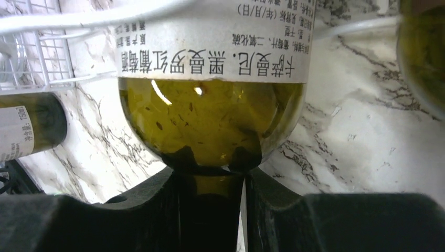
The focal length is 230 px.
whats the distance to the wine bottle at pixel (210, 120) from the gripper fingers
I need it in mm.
75 millimetres.
